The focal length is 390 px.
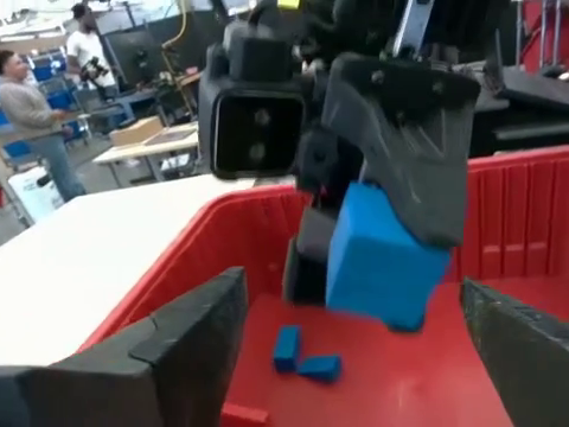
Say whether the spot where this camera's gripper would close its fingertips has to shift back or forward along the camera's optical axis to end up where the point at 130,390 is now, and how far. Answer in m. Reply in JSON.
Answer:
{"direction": "back", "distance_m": 0.051}

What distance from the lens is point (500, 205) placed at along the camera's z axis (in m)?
0.510

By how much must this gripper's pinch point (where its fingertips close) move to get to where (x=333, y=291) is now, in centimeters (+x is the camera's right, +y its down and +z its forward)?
(-0.3, 0.5, 1.2)

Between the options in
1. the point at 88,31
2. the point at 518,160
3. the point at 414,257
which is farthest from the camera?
the point at 88,31

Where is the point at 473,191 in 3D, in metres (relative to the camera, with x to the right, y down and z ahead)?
(0.262, -0.030, 0.511)

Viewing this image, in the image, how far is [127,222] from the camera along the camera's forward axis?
42.92 inches

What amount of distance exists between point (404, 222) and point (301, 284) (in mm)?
127

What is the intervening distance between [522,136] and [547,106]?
0.099 m

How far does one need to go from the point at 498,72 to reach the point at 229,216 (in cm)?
84.9

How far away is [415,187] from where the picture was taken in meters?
0.110

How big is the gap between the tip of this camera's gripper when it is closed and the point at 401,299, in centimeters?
2.0

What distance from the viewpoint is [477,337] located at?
0.092m

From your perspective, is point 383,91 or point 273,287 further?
point 273,287

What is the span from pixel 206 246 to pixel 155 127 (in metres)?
2.518

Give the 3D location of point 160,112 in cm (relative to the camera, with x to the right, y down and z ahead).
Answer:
(-120.1, -98.9, 385.6)

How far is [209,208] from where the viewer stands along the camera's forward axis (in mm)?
594

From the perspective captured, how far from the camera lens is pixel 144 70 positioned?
13.087 ft

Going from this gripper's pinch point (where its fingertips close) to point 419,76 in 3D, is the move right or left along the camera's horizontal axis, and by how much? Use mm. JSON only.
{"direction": "right", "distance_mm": 32}

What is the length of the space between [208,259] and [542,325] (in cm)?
50.6

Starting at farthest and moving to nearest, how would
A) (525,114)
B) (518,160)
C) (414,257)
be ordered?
1. (525,114)
2. (518,160)
3. (414,257)

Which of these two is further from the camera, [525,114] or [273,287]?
[525,114]

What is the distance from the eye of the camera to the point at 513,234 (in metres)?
0.524

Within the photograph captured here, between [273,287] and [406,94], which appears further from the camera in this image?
[273,287]

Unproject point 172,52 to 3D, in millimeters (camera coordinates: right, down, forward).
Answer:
(-1180, -1703, 4175)

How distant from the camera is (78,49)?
4.426 m

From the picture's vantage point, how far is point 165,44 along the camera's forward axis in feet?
13.521

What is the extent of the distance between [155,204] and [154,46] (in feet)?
11.325
